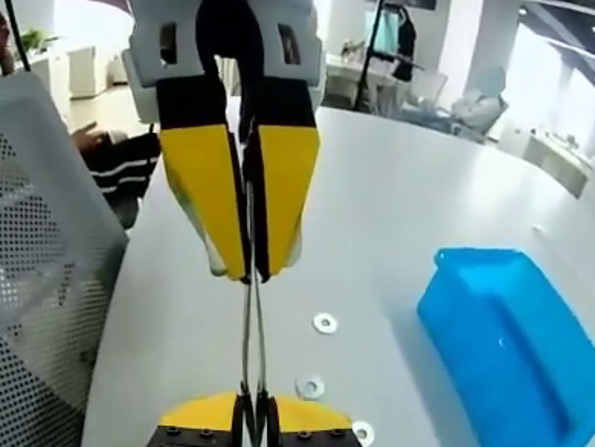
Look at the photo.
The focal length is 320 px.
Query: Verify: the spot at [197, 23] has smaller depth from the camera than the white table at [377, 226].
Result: yes
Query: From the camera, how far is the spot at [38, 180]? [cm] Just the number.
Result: 16.3
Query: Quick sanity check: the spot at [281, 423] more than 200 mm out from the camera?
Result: no
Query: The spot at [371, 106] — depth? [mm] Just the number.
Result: 2290
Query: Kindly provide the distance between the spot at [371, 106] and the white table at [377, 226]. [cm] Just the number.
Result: 221.3
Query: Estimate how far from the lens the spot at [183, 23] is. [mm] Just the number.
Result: 100
